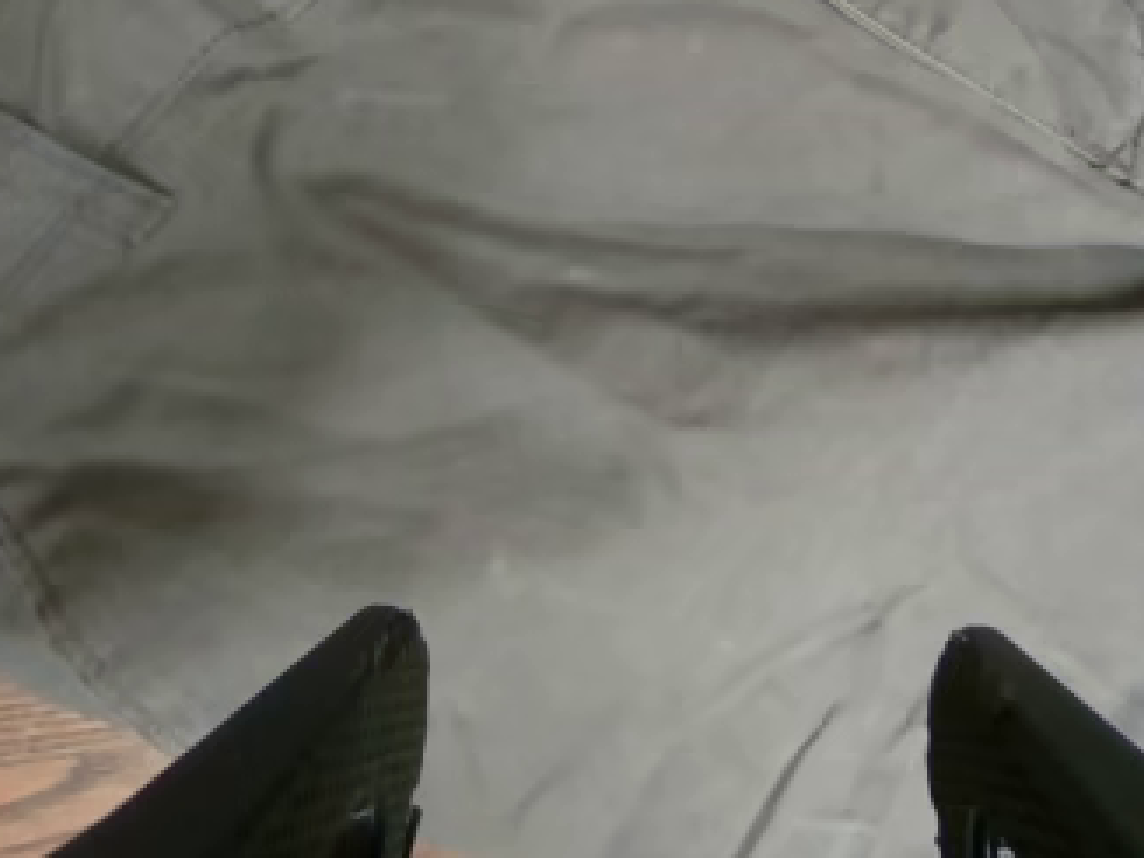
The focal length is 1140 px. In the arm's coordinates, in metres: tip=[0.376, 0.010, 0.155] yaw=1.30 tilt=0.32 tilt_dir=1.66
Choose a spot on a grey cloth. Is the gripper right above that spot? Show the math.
Grey cloth: at (568, 215)
Spot straight below the gripper: (454, 172)
Error right in the image ≈ 0.025 m
Error up in the image ≈ -0.011 m
Image right, in the arm's axes = (cos(yaw), sin(yaw)) = (cos(1.30), sin(1.30)) = (0.267, 0.964)
Image up, in the arm's axes = (-sin(yaw), cos(yaw)) = (-0.964, 0.267)
Move = error right * image right + error up * image up = 0.025 * (0.267, 0.964) + (-0.011) * (-0.964, 0.267) = (0.017, 0.021) m
New position = tip + move = (0.376, 0.010) + (0.017, 0.021) = (0.393, 0.031) m
Length of the move = sqrt(0.017^2 + 0.021^2) = 0.027 m
Lined up (within 0.02 m)? 0.027 >= 0.02, so no
